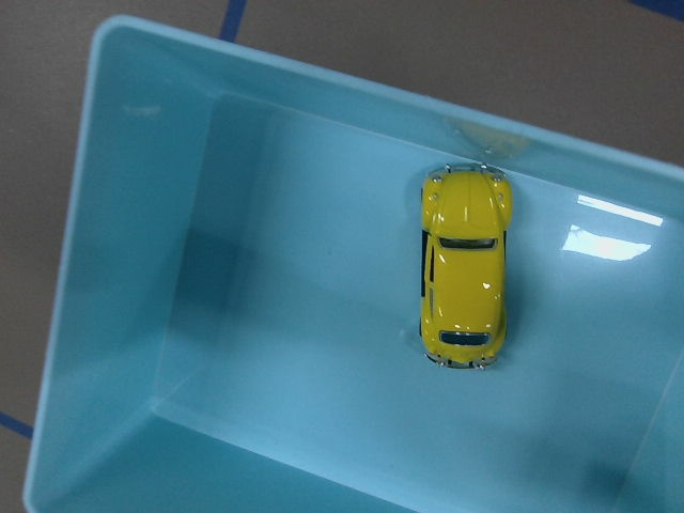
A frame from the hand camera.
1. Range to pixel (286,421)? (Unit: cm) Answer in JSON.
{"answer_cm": 32.2}
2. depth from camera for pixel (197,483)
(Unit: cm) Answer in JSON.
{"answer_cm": 31.1}
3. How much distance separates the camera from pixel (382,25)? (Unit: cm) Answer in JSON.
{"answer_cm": 27.8}
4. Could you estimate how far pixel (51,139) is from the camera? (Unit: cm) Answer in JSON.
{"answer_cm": 31.7}
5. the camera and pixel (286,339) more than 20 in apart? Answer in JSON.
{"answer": false}
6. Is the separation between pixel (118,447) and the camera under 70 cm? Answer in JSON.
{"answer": true}
